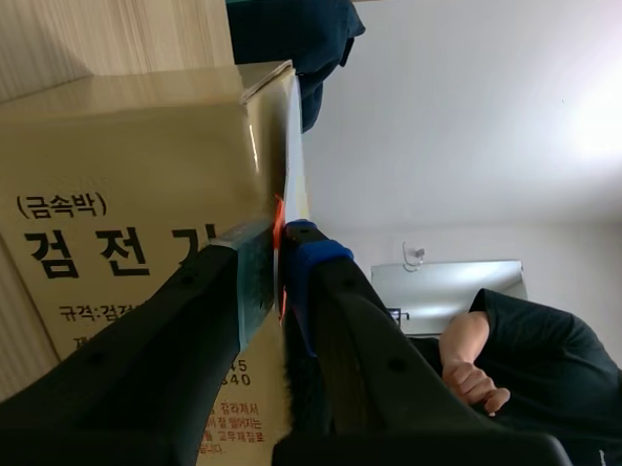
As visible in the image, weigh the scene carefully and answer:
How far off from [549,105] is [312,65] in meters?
1.17

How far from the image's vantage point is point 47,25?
6.98 inches

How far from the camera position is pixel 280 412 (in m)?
0.17

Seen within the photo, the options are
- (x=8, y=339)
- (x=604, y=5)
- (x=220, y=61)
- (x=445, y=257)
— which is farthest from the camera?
(x=445, y=257)

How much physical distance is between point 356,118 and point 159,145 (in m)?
1.42

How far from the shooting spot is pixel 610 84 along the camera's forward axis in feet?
4.04

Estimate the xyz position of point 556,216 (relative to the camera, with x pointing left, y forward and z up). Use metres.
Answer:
(-1.319, 2.159, 0.090)

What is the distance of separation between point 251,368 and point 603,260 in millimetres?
2576

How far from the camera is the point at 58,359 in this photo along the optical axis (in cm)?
17.6

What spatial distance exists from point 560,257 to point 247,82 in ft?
8.27

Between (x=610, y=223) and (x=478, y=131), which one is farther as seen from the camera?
(x=610, y=223)

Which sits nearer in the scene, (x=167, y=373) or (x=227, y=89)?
(x=167, y=373)

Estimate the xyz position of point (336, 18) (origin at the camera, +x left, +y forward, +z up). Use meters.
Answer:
(-0.031, 0.497, 0.265)

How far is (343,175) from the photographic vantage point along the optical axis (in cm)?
185.1

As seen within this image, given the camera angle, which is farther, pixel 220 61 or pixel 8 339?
pixel 220 61

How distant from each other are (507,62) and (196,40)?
111.7 cm

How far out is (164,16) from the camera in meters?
0.28

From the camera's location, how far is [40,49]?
17.3 cm

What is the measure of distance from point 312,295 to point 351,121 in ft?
4.77

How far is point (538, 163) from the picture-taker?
1697 mm

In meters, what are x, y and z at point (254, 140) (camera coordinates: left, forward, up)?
(0.017, 0.124, 0.028)

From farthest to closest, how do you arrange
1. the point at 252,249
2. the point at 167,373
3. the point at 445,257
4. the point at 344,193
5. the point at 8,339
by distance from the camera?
the point at 445,257, the point at 344,193, the point at 8,339, the point at 252,249, the point at 167,373

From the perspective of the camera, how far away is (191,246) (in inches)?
5.51
